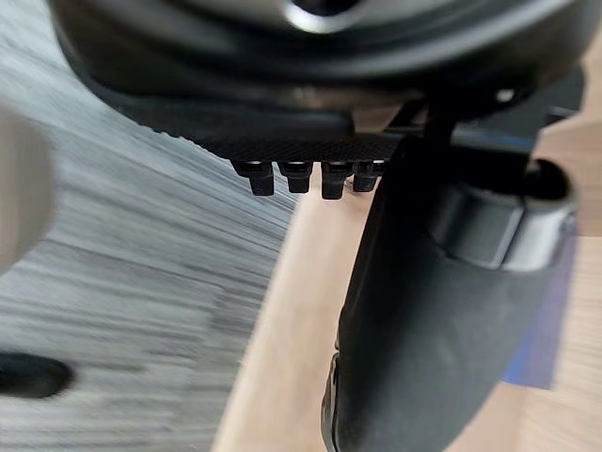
what depth is the surface at (x=16, y=384) at
Round it.
42 cm.

I'm wondering how far the surface at (x=211, y=253) is from the surface at (x=410, y=412). Round it.
62 cm.

Out of the surface at (x=86, y=315) and the surface at (x=290, y=208), which is closer in?
The surface at (x=86, y=315).

Range to the surface at (x=211, y=253)? Round it.
62 cm.

How much distance lies between the surface at (x=50, y=422) and the surface at (x=16, y=384), point to point? Round it.
9 cm.

